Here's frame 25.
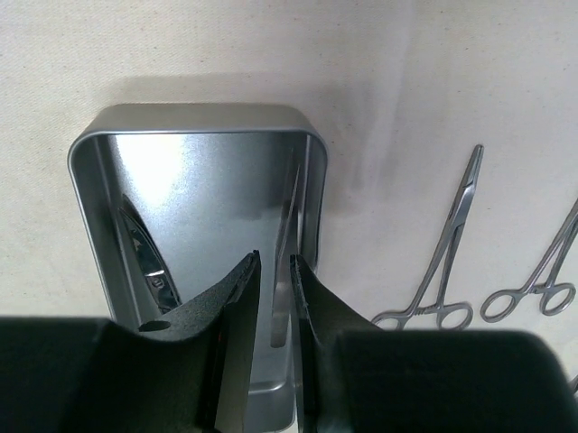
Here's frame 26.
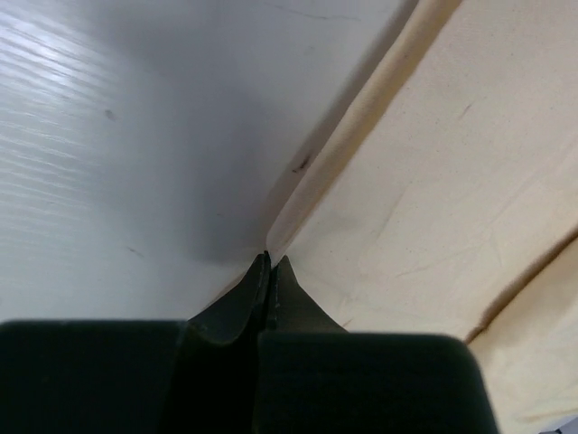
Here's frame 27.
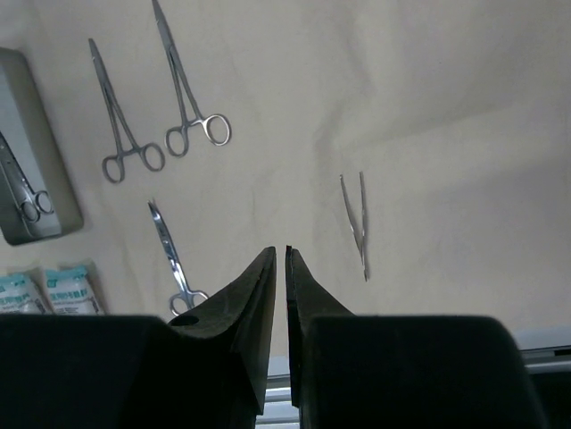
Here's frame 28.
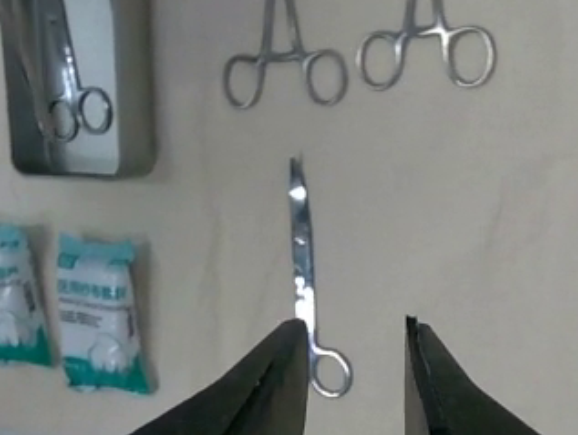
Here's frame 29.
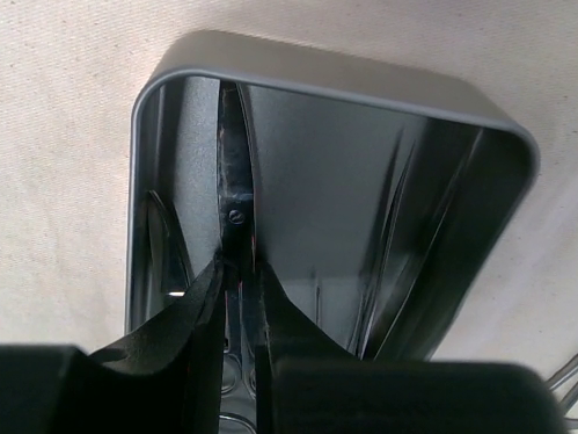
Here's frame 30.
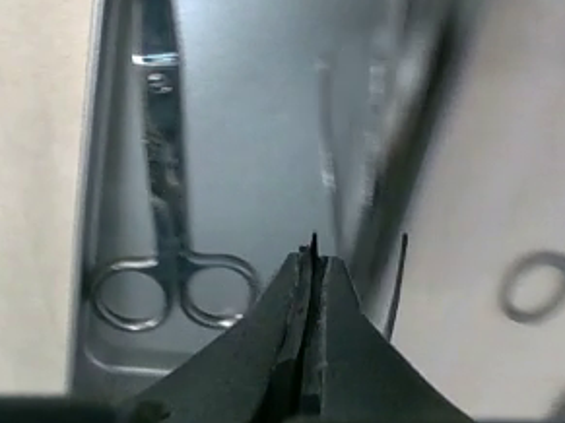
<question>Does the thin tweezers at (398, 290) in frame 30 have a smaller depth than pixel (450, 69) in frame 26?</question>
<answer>no</answer>
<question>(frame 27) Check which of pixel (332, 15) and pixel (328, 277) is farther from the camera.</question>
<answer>pixel (328, 277)</answer>
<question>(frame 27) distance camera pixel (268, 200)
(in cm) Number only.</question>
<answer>33.6</answer>
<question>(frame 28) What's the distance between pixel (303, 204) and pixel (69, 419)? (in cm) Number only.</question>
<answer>24.3</answer>
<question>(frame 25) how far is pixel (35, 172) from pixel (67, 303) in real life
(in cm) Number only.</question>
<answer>7.3</answer>
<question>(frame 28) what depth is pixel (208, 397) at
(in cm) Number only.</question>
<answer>10.5</answer>
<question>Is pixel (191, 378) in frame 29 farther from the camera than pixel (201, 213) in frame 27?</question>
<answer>no</answer>
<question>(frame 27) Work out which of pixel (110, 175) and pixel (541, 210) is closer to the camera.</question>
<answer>pixel (541, 210)</answer>
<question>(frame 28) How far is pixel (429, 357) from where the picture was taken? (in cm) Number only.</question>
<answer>12.1</answer>
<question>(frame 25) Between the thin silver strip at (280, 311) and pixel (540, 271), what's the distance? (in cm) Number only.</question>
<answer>16.8</answer>
